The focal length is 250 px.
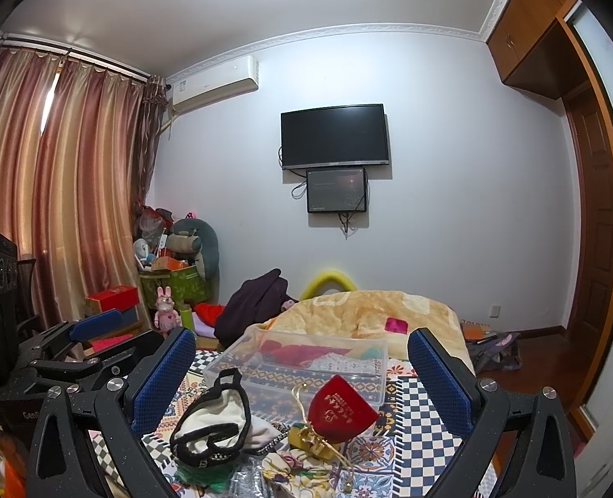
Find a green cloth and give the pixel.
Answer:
(196, 476)

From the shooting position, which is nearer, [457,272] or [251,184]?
[457,272]

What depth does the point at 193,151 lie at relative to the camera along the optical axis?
1929mm

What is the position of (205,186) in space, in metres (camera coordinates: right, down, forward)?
(-0.829, -0.524, 1.932)

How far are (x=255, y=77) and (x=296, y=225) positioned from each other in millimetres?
1254

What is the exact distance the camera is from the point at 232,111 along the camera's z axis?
5.900ft

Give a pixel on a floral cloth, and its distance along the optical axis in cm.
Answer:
[299,469], 20.2 cm

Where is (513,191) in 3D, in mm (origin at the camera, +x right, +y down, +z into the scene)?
(1474, -429, 1333)

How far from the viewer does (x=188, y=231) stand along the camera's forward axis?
186.3 cm

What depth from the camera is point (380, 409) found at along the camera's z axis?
0.31 metres

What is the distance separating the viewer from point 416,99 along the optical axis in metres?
1.44

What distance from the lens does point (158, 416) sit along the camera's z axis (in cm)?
6.3

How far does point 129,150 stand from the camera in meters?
1.68

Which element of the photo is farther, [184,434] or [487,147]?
[487,147]

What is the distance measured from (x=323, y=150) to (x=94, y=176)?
1.70 m

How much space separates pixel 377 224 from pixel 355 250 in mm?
230

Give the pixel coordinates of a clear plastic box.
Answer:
(307, 365)

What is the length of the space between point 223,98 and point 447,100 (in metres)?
1.77

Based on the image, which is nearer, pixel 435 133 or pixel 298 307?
pixel 298 307

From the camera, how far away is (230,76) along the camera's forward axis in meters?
1.62
